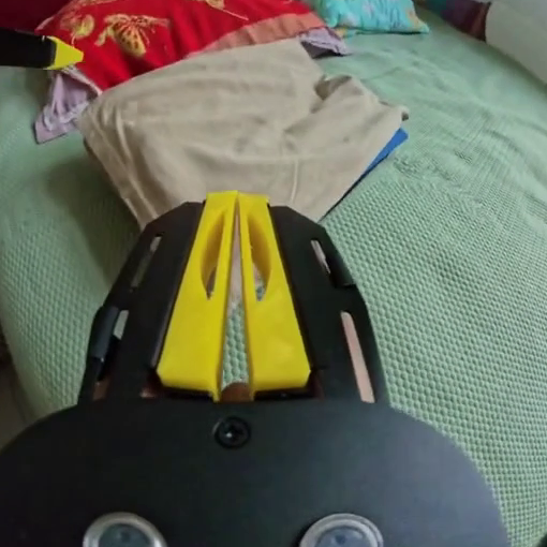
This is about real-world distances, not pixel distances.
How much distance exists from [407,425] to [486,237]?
0.316 metres

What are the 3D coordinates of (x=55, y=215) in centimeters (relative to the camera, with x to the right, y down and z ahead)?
(-21.4, -4.8, 24.2)

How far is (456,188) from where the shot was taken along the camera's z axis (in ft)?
1.042

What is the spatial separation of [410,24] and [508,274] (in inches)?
31.29

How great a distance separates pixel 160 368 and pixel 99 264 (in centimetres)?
21.0

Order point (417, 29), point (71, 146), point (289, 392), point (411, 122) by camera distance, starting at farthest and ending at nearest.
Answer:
point (417, 29) > point (411, 122) > point (71, 146) > point (289, 392)

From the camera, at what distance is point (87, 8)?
266 mm

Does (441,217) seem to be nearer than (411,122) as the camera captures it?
Yes

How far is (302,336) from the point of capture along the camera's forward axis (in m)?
0.074

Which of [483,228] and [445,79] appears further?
[445,79]

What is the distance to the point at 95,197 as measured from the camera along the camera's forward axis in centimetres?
25.7

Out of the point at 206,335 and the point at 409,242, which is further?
the point at 409,242

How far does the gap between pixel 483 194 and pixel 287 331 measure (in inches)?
14.74

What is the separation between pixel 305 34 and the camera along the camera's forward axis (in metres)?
0.421

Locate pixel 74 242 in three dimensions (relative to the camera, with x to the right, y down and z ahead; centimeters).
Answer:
(-18.1, -2.0, 23.6)

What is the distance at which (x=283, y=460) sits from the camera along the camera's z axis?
0.049m

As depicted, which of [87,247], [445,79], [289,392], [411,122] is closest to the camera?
[289,392]

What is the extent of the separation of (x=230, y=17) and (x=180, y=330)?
19.77 inches

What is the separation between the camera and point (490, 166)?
1.159ft

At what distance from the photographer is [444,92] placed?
18.36 inches

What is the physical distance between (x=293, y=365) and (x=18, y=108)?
1.621 ft

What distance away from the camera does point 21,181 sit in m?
0.247

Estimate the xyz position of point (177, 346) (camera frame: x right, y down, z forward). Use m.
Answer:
(-0.022, 0.018, 0.068)
